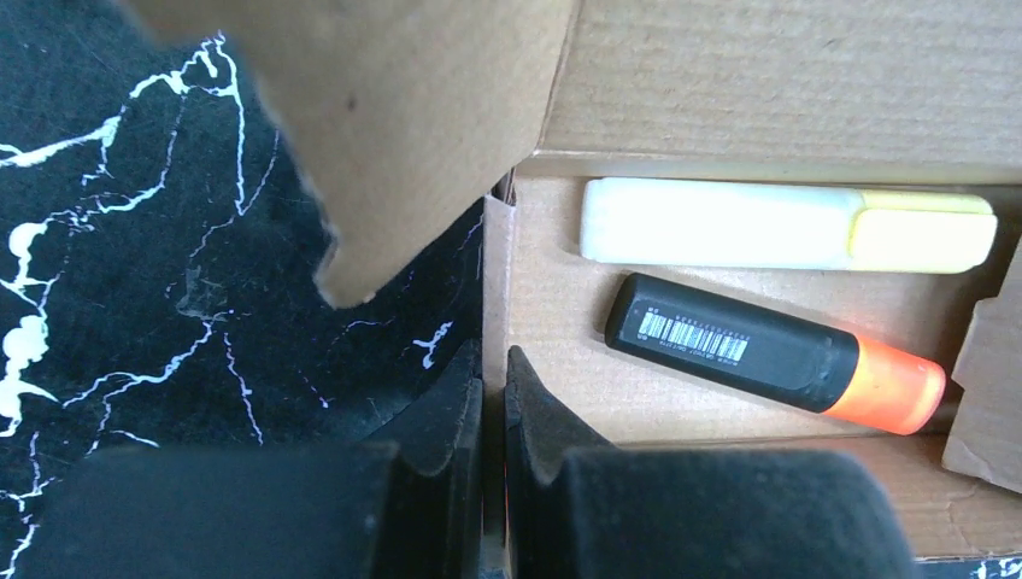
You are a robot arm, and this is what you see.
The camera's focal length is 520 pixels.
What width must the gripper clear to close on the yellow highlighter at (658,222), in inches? 0.9 inches
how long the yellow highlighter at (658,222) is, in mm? 120 millimeters
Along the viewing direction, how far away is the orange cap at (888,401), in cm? 16.0 centimeters
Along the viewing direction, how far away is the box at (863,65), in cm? 12.6 centimeters
